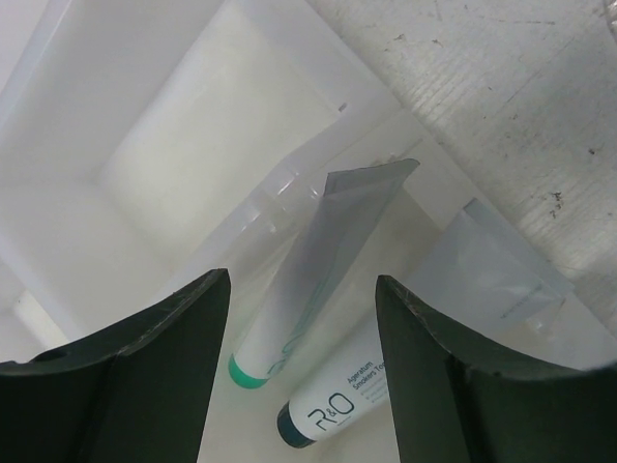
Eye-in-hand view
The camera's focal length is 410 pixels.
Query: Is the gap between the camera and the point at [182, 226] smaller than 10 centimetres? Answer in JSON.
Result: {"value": false}
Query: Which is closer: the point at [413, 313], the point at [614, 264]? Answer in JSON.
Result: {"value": "point at [413, 313]"}
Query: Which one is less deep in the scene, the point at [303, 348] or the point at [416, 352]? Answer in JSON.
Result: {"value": "point at [416, 352]"}
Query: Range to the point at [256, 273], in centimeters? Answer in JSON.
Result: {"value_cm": 16}
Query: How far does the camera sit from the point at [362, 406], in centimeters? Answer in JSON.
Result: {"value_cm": 20}
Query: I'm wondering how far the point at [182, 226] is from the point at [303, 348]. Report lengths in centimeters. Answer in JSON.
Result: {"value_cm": 11}
